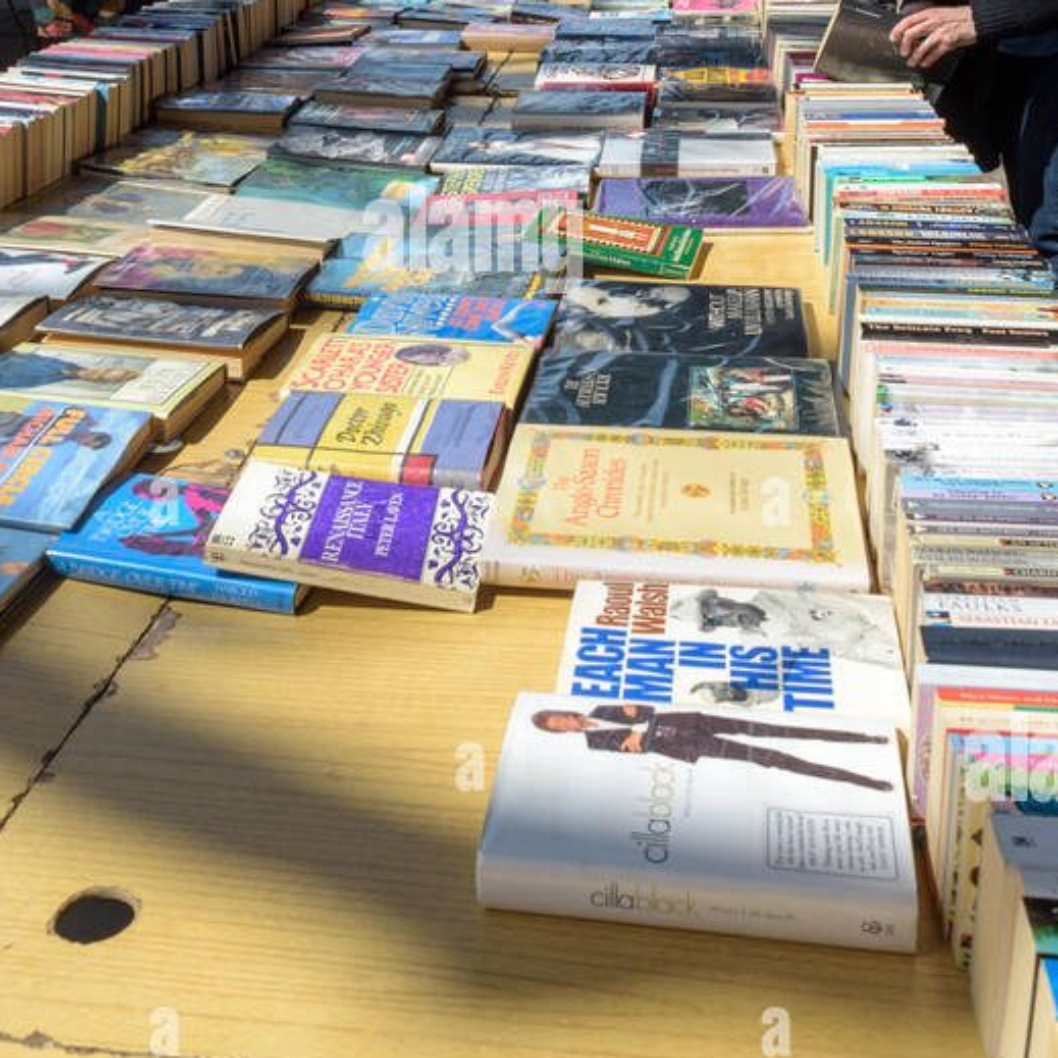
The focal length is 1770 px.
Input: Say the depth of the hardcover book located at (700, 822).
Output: Maybe 943mm.
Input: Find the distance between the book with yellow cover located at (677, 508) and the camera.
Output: About 1237mm.
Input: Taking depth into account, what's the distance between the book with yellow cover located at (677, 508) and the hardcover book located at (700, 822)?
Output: 325mm or so.
